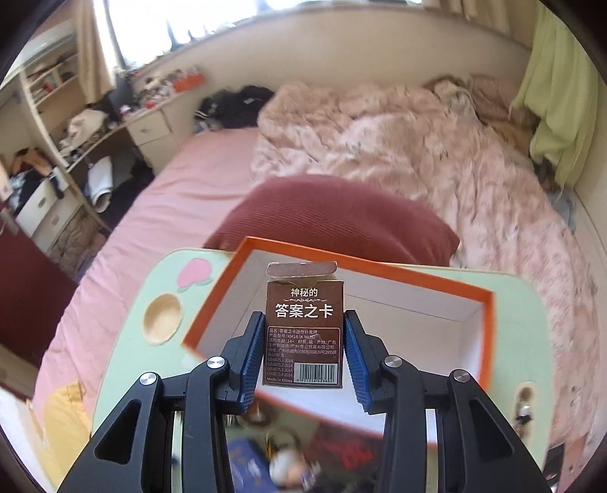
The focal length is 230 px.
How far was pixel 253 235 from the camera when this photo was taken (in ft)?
0.991

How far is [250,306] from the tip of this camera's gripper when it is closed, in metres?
0.131

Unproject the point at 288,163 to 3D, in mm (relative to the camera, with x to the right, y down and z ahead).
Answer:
(-48, -290, 678)

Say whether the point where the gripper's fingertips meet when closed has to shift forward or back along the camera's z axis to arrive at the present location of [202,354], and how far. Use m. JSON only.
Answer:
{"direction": "forward", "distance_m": 0.050}

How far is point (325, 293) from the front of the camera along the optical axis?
11.2cm

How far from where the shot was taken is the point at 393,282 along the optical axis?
0.197 metres

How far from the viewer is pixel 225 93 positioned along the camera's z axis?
3.385 ft

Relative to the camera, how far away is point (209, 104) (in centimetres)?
105.6

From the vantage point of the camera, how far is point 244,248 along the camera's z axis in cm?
23.0

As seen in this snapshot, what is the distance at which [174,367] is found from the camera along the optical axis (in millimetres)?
227

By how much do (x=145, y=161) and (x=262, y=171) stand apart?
113.7cm

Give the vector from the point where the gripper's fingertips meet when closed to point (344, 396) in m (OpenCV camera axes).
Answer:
(0.035, 0.084, 0.047)

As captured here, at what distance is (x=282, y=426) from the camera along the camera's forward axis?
17.6cm

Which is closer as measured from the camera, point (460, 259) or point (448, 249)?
point (448, 249)

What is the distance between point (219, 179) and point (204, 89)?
2.754 feet

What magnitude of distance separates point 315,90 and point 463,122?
2.193 ft

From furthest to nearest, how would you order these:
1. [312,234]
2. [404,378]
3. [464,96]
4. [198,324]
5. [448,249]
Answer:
[464,96]
[448,249]
[312,234]
[198,324]
[404,378]

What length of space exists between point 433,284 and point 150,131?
1.476 meters

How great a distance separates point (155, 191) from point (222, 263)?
81.7cm

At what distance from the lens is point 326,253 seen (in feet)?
0.669

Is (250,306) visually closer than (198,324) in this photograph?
No

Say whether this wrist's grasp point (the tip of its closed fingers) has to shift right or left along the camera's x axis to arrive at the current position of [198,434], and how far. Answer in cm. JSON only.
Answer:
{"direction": "left", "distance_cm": 2.9}

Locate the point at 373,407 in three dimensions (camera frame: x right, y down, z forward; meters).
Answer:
(0.023, 0.050, 0.064)

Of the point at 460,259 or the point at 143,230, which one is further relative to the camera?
the point at 143,230

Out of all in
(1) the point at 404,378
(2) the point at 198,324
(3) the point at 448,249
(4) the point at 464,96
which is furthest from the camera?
(4) the point at 464,96

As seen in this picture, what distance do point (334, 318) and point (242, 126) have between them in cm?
121.1

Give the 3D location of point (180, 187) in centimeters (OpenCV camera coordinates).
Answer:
(-49.3, -28.0, 81.2)
